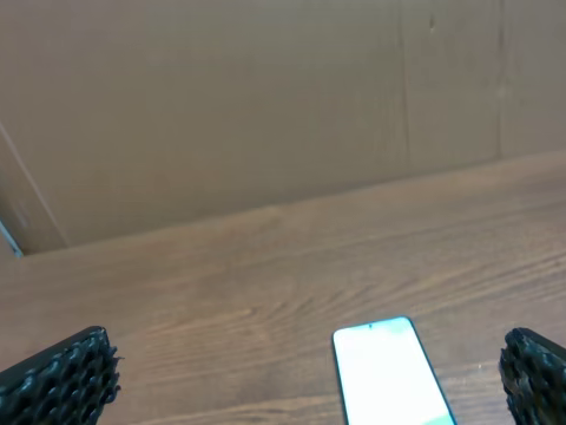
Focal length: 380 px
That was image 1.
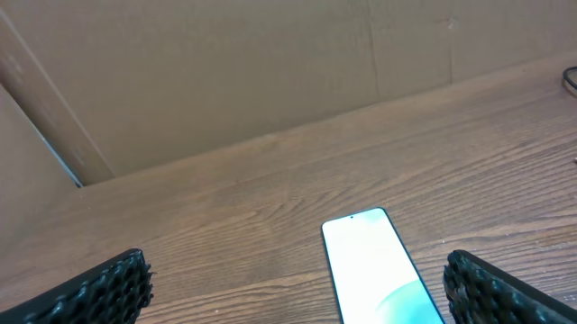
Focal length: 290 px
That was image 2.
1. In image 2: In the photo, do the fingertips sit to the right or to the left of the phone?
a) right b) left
b
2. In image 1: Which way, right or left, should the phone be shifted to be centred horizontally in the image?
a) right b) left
b
